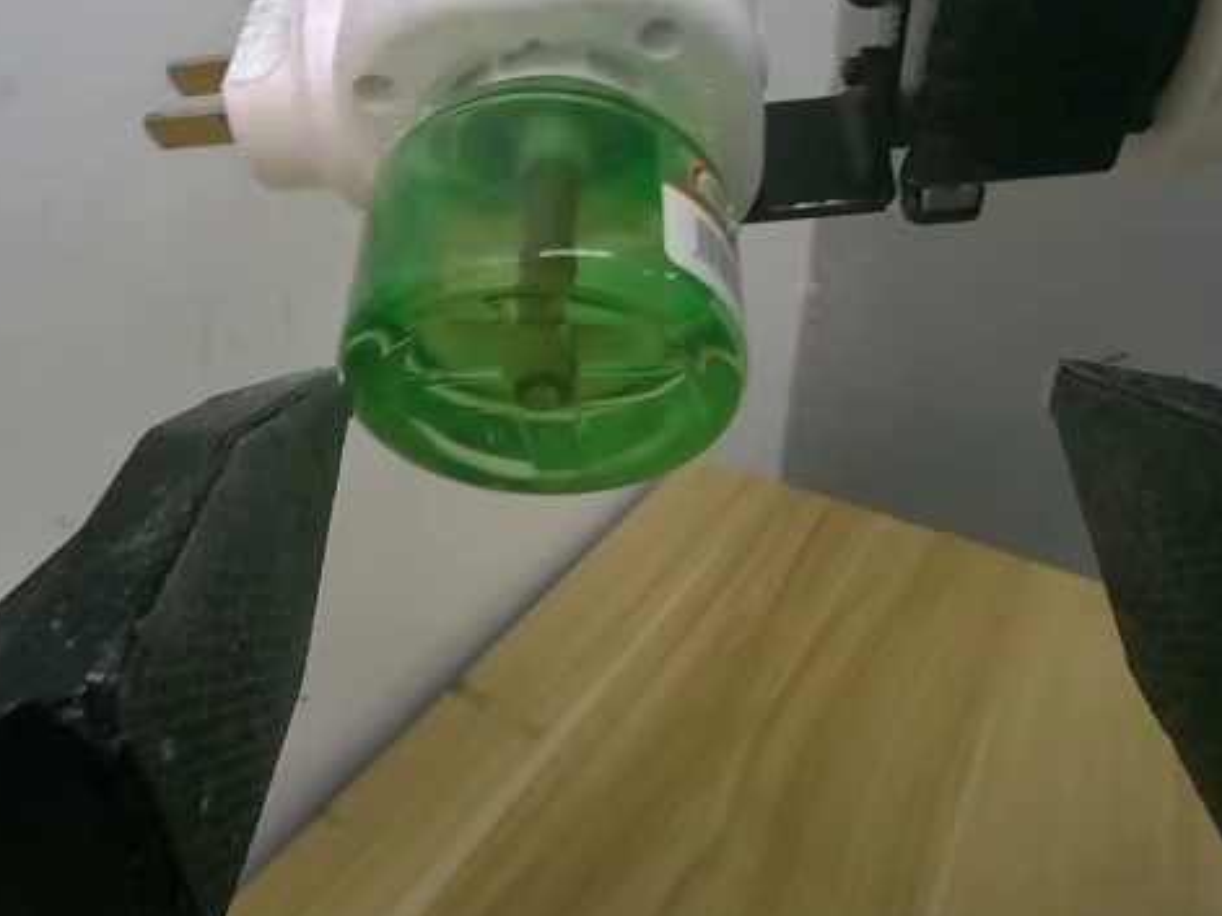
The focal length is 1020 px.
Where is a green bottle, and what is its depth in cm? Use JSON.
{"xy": [546, 338], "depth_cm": 10.0}
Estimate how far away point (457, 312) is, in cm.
9.8
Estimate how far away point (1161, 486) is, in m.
0.08
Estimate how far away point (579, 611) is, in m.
0.47
